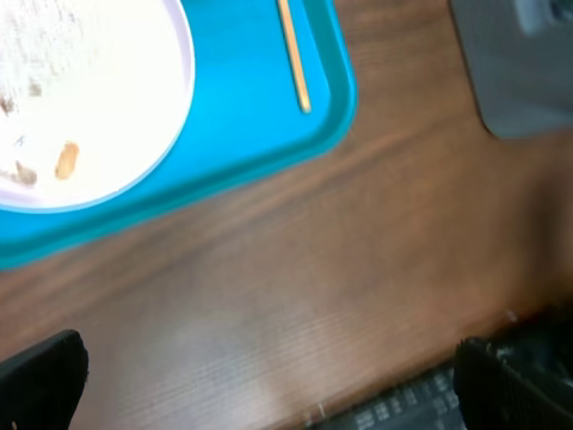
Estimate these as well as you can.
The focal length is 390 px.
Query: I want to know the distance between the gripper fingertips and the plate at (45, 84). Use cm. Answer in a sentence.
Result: From the end effector fingertips to the plate at (45, 84) it is 24.0 cm.
